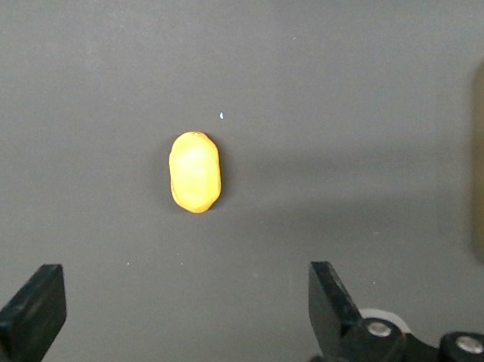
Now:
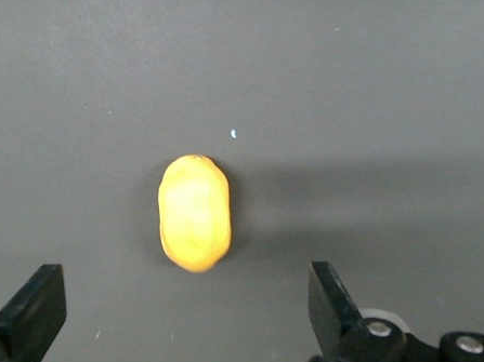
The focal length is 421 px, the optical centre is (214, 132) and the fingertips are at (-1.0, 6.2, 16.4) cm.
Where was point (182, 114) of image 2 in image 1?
[184, 102]
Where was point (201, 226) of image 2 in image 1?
[199, 180]
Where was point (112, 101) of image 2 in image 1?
[133, 94]
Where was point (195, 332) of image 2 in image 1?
[198, 259]
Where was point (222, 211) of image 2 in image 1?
[214, 169]
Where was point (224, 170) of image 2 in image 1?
[215, 142]
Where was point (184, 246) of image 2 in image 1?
[188, 196]
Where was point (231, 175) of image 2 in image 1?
[220, 145]
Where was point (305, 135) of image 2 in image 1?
[274, 116]
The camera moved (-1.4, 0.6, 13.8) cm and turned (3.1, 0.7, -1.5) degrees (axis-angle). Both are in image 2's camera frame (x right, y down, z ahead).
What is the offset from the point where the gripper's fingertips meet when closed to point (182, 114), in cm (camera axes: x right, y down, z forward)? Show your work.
Match in image 1: (184, 102)
Lens distortion: small
Without the rotation = (184, 102) rotated by (-3.1, -0.7, 1.5) degrees = (179, 124)
Shift in y = 124 − 114 = 10 px
Pixels from centre = 124 − 132 = -8 px
Depth = (focal length × move down − pixels from centre × move ahead) / shift = (421 × 0.6 − (-8) × 13.8) / 10 = (252.6 − (-110.4)) / 10 = 363 / 10 = 36.3 cm
Right of the camera = (x − centre x) × depth / focal length = (182 − 214) × 36.3 / 421 = -2.8 cm
Down from the camera = (y − centre y) × depth / focal length = (114 − 132) × 36.3 / 421 = -1.6 cm
Offset = (right, down, depth) − fingertips = (-2.8, -1.6, 36.3) − (-1.0, 6.2, 16.4) = (-1.8, -7.8, 19.9) cm
Between the fingers? no
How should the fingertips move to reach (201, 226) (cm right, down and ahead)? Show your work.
Match in image 1: (199, 180)
Lens distortion: small
Without the rotation = (199, 180) rotated by (-3.1, -0.7, 1.5) degrees = (192, 203)
Shift in y = 203 − 226 = -23 px
Pixels from centre = 203 − 132 = 71 px
Depth = (focal length × move down − pixels from centre × move ahead) / shift = (421 × 0.6 − 71 × 13.8) / (-23) = (252.6 − 979.8) / (-23) = -727.2 / (-23) = 31.6 cm
Right of the camera = (x − centre x) × depth / focal length = (201 − 214) × 31.6 / 421 = -1.0 cm
Down from the camera = (y − centre y) × depth / focal length = (226 − 132) × 31.6 / 421 = 7.1 cm
Offset = (right, down, depth) − fingertips = (-1.0, 7.1, 31.6) − (-1.0, 6.2, 16.4) = (0.0, 0.9, 15.2) cm
Between the fingers? no
